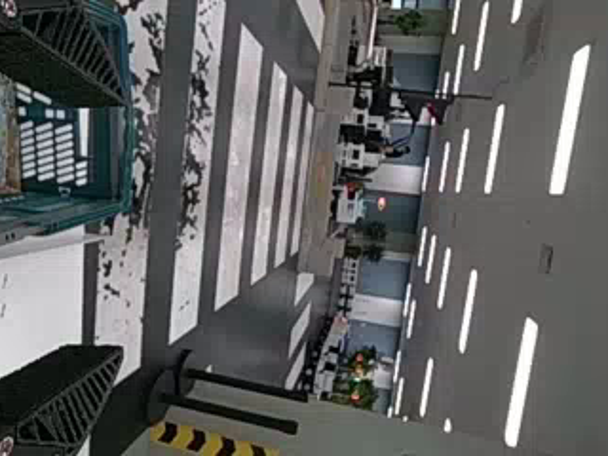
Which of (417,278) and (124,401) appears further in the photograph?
(417,278)

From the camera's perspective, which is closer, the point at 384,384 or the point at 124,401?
the point at 124,401

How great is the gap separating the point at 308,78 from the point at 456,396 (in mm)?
5012

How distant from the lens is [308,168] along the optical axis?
256.69 inches

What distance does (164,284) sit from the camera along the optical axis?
241.6cm

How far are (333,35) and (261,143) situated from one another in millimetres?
3294

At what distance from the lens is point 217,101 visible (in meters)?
2.816

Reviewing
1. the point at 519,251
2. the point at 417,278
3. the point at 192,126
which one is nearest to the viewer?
the point at 192,126

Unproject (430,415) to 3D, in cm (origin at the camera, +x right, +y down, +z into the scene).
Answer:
(233.1, 348.1, 778.0)

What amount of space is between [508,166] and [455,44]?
7.198 meters

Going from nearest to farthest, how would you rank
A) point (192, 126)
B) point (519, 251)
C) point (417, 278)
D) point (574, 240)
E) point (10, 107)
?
point (10, 107)
point (192, 126)
point (574, 240)
point (519, 251)
point (417, 278)

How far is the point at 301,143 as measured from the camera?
565.2 centimetres

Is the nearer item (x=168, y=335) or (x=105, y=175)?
(x=105, y=175)

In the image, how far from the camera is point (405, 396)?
10.801 m

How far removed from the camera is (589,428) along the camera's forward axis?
2772 millimetres

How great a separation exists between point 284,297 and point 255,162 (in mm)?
2735

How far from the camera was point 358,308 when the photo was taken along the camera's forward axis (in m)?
14.868

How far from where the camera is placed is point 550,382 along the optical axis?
3392 millimetres

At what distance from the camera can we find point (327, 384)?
8948mm

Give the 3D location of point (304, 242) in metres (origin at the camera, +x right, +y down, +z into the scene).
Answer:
(0.003, 0.232, 6.776)

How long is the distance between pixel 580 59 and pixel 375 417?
11.106 ft

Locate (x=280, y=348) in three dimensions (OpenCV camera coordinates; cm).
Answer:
(-36.8, 182.3, 622.0)

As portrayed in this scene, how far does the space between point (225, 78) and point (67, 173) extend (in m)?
2.640
